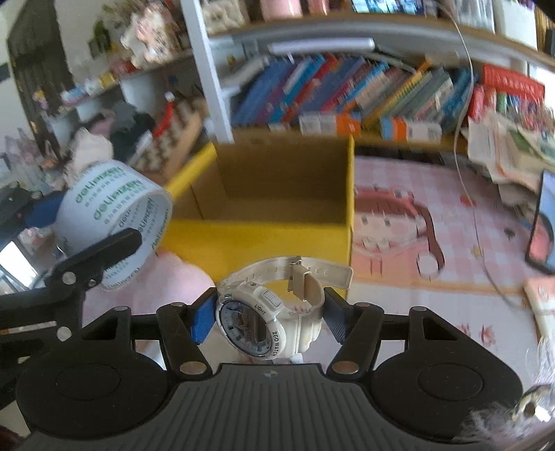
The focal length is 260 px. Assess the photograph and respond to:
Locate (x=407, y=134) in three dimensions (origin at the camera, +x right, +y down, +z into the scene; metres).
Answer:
(0.316, -0.217, 0.497)

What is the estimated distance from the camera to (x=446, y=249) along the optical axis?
0.31 m

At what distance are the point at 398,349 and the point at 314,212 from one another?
0.840 ft

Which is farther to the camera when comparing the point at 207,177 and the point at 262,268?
the point at 207,177

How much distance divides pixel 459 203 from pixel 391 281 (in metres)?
0.24

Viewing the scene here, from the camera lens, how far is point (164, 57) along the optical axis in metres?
0.54

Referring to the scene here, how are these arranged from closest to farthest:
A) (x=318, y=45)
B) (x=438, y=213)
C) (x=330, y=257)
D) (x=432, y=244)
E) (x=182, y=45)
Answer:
(x=330, y=257)
(x=432, y=244)
(x=438, y=213)
(x=318, y=45)
(x=182, y=45)

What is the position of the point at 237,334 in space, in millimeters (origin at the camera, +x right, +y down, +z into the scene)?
(-16, 54, 127)

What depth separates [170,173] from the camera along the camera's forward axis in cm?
59.7

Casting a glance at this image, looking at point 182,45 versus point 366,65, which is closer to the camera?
point 366,65

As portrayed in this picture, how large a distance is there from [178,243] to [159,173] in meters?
0.37

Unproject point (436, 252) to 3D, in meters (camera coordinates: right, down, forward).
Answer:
(0.239, 0.031, 0.312)

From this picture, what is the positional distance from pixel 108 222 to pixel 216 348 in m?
0.18

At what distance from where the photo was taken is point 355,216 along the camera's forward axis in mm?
401

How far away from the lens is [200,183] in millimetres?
402

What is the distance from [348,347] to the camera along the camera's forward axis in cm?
6.5

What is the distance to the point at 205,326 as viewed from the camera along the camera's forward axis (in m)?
0.11

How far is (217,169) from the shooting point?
453 millimetres

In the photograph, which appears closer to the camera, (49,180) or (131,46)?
(131,46)

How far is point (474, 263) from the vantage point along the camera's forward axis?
0.919 feet

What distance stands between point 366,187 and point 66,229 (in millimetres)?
464

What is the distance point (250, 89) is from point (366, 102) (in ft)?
1.01

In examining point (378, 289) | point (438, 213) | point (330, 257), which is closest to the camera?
point (330, 257)
